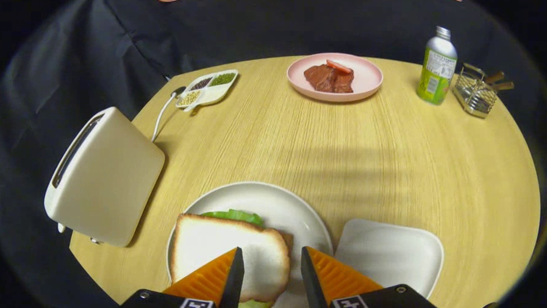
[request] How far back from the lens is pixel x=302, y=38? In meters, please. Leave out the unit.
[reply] 0.524
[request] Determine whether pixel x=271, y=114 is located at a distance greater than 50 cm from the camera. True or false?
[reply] False
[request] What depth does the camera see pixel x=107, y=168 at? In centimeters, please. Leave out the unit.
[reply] 21.3
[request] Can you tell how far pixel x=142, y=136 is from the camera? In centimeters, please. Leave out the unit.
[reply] 29.0
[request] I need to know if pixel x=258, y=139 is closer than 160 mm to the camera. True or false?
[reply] False
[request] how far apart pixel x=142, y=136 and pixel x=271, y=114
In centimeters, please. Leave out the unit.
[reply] 23.3
